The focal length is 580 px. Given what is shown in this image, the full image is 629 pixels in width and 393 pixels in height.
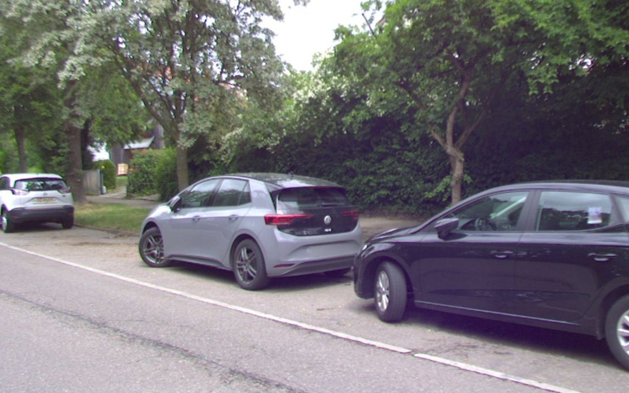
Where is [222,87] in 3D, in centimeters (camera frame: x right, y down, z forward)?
(-220, -257, 1428)

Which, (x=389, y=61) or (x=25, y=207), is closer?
(x=389, y=61)

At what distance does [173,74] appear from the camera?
1538 cm

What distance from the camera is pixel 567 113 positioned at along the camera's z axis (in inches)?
450

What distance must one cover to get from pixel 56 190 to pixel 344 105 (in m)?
8.39

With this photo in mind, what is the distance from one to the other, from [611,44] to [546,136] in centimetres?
388

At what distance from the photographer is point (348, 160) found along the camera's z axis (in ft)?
52.8

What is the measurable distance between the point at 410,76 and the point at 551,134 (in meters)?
3.72

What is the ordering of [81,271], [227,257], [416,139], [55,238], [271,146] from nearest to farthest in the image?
[227,257] → [81,271] → [416,139] → [55,238] → [271,146]

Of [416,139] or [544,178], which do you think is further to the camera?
[416,139]

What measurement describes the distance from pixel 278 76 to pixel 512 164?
18.9ft

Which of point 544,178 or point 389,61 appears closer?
point 389,61

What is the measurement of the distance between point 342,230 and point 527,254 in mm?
3530

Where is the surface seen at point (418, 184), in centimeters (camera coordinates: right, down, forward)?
(264, -31, 1447)

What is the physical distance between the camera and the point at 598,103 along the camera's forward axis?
396 inches

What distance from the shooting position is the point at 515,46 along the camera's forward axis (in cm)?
858

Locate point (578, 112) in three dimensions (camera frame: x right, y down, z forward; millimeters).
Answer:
(5143, -1584, 10743)

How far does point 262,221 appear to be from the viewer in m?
7.71

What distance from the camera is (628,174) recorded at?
10289 millimetres

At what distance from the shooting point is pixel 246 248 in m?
7.88

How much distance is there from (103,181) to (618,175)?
94.9 feet

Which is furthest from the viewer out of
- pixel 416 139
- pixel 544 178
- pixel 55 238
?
pixel 55 238

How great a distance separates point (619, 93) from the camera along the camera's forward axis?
906 cm
